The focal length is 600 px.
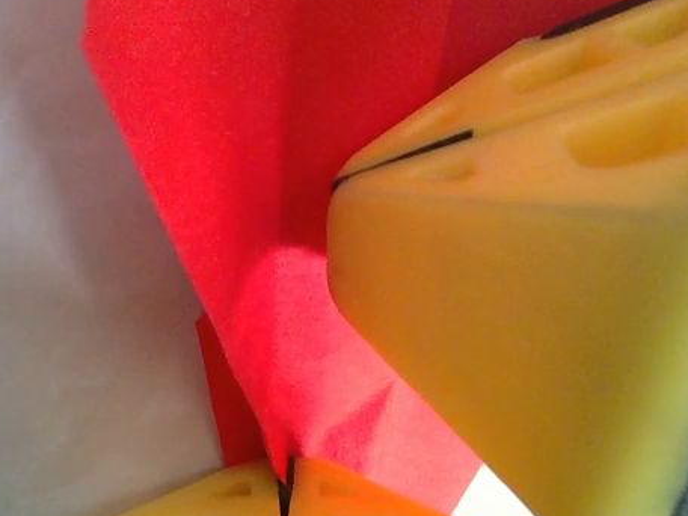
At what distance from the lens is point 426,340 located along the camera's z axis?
58 mm

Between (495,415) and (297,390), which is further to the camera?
(297,390)

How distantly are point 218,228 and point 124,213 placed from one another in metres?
0.010

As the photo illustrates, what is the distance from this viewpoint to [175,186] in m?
0.062

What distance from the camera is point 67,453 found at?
66 mm

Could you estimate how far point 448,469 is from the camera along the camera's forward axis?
117 millimetres

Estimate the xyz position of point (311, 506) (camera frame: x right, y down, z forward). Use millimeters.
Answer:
(-4, 31, 73)

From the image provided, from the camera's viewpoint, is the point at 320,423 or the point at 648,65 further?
the point at 320,423

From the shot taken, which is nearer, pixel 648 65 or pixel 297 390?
pixel 648 65

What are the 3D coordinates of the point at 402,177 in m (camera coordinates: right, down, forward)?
(0.006, -0.008, 0.059)

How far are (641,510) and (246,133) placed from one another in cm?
5.0

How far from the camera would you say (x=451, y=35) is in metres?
0.079

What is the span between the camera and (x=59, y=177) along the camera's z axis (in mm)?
56

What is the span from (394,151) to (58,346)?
0.042 metres

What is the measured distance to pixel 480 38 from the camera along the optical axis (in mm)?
81

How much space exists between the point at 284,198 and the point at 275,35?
1.8 cm

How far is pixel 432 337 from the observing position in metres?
0.057

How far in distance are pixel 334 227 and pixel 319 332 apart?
2.3 centimetres

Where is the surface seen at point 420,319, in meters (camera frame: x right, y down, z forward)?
(0.007, 0.006, 0.058)

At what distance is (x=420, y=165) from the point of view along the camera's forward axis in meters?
0.060

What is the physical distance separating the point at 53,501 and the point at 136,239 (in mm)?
34
